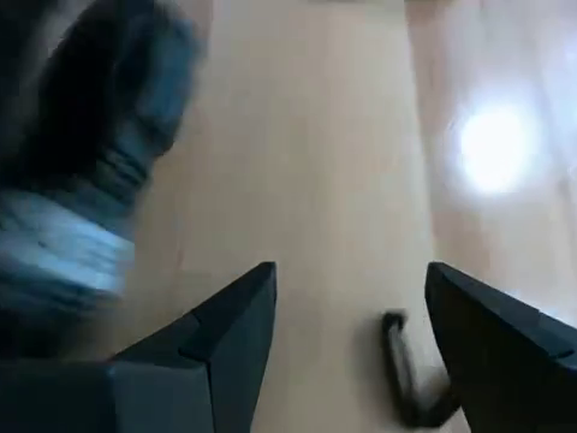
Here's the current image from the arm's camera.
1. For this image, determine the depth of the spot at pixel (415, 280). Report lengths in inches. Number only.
5.7
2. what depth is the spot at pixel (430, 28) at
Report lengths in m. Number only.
0.203
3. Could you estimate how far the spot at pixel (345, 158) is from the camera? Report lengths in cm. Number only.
15.4
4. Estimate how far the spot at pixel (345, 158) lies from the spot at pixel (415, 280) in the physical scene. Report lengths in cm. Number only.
5.5
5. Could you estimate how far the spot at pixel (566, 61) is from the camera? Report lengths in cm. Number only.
24.5
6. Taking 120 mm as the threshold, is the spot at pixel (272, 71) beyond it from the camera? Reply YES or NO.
YES
